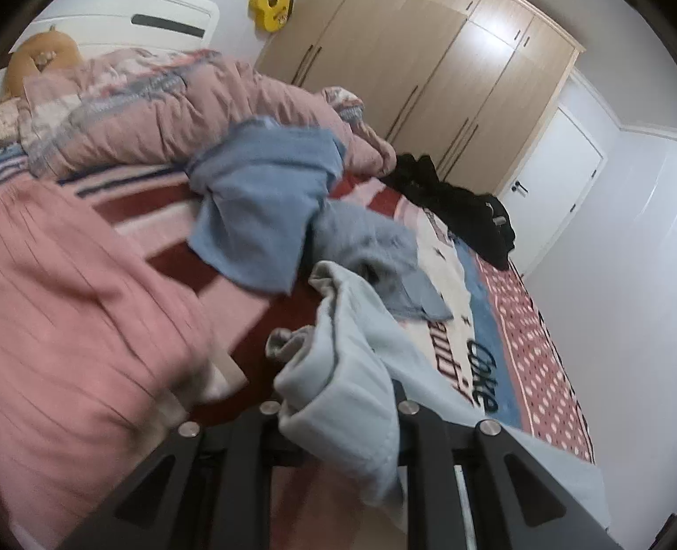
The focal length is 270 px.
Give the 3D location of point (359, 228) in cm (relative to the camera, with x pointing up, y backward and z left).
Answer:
(4.9, -28.0, -2.2)

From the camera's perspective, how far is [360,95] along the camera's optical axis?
1593mm

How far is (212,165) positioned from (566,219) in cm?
305.5

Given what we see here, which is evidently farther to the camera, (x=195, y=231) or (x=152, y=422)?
(x=195, y=231)

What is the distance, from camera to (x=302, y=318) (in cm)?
26.1

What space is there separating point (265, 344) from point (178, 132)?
434 mm

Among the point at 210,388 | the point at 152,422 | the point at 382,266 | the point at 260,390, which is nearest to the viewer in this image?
the point at 152,422

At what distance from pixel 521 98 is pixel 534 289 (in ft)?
5.951

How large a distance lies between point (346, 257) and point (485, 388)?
0.846 ft

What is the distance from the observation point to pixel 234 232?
25.7 centimetres

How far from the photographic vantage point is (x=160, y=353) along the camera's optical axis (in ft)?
0.313

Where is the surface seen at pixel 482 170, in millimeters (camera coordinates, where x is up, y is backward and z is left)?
(761, -1644, -1033)

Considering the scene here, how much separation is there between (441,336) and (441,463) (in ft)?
1.076

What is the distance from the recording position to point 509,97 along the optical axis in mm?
1313

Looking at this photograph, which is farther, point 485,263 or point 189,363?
point 485,263

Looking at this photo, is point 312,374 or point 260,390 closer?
point 312,374

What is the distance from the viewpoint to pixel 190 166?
1.197 feet

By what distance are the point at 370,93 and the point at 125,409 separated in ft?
6.625

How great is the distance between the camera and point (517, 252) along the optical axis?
235.9cm

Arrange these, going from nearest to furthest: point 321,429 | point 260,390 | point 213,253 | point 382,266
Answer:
point 321,429
point 260,390
point 213,253
point 382,266

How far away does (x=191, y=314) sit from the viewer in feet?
0.432

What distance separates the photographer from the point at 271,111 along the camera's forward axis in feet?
1.769

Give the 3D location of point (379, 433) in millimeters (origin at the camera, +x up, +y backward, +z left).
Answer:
(-45, -67, -12)
